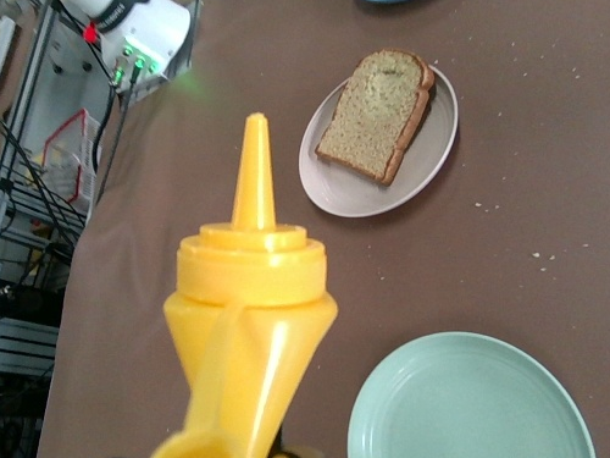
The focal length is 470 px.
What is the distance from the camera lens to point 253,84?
29.82 inches

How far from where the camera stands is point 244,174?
13.6 cm

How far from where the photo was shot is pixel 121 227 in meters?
0.83

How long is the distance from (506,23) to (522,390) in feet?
1.26

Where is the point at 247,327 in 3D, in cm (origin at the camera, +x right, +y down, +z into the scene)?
(-1.5, 2.5, 11.9)

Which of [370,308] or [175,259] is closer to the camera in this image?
[370,308]

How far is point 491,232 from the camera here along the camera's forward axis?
0.46m

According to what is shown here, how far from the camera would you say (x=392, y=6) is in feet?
2.10

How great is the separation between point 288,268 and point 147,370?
0.61 m

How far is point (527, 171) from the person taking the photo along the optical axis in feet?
1.50

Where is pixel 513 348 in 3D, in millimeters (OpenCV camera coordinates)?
(168, 97, 382)

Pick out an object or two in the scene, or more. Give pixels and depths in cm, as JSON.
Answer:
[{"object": "yellow squeeze bottle", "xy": [247, 314], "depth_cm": 12.1}]

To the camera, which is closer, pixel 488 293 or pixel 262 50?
pixel 488 293

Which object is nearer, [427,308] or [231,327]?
[231,327]

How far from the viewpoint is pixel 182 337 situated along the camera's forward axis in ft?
0.41

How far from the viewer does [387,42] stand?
623 millimetres

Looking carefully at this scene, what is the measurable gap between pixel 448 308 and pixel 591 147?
0.19 m

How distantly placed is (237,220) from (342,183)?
1.469 feet
